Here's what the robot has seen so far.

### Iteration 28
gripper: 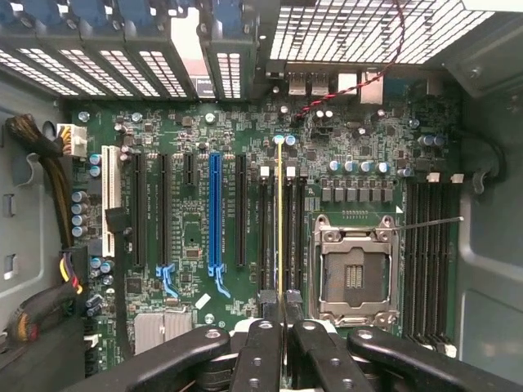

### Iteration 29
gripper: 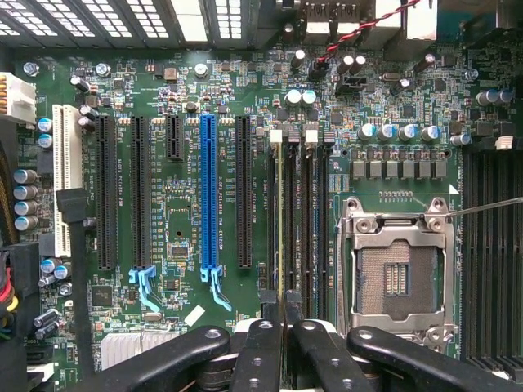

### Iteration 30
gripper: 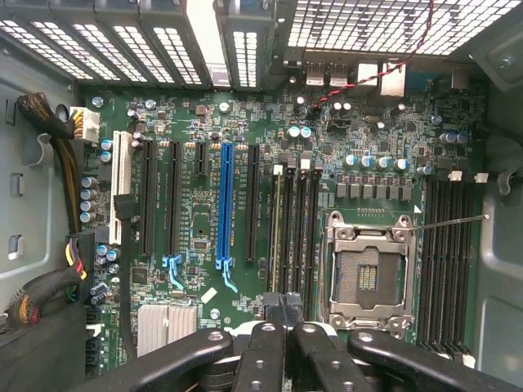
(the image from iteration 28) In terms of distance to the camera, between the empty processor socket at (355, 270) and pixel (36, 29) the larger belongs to the empty processor socket at (355, 270).
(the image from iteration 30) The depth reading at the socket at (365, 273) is 262 mm.
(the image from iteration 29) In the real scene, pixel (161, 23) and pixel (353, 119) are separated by 125 mm, point to point.
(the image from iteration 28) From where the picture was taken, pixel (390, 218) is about 271 mm away.
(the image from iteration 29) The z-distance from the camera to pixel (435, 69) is 206 mm.
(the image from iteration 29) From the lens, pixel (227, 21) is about 167 mm away.
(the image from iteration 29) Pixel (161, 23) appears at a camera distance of 169 mm.
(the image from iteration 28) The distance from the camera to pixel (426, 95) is 249 mm.
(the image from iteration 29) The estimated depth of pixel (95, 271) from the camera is 198 mm.
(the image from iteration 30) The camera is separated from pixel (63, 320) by 210 mm.
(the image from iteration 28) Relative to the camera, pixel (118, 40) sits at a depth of 152 mm.
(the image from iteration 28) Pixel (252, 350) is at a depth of 92 mm.
